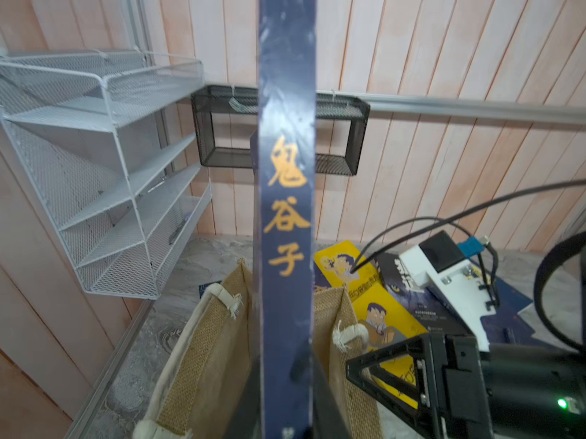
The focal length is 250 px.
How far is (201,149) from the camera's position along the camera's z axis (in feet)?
1.62

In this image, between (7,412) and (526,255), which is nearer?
(7,412)

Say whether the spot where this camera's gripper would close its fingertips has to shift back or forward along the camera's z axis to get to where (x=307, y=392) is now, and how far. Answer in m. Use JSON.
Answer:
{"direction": "back", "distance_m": 0.035}

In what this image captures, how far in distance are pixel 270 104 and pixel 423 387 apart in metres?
0.21

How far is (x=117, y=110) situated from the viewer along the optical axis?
248mm

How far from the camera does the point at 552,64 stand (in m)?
0.56

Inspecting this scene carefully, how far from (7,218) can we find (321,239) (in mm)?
658

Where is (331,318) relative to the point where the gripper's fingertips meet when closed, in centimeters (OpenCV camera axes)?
(5.0, 6.4, 21.2)

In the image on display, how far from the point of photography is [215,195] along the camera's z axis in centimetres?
68.9

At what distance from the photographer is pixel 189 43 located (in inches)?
19.81

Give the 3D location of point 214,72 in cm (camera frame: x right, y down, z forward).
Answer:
(-17.2, -29.6, 53.1)

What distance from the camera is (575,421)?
0.475ft

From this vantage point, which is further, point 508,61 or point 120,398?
point 508,61

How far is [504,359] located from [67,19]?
655 millimetres

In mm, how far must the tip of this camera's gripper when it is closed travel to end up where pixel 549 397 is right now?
180

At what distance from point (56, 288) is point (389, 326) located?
0.57m

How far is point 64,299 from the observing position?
1.211 feet

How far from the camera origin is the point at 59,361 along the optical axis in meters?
0.36

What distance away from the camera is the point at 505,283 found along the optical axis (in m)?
0.62

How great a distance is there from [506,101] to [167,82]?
0.73m

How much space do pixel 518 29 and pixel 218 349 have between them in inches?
31.19

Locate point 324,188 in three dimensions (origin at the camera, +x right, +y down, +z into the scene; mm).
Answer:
(86, -80, 700)

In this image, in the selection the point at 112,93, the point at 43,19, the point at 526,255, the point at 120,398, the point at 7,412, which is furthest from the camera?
the point at 526,255

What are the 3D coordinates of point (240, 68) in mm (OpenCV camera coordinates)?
(-115, -303, 532)

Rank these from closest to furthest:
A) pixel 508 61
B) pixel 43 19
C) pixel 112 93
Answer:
1. pixel 112 93
2. pixel 43 19
3. pixel 508 61

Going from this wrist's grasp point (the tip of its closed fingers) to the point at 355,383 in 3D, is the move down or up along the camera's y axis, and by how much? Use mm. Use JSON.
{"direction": "down", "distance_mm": 81}

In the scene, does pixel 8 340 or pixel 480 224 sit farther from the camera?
pixel 480 224
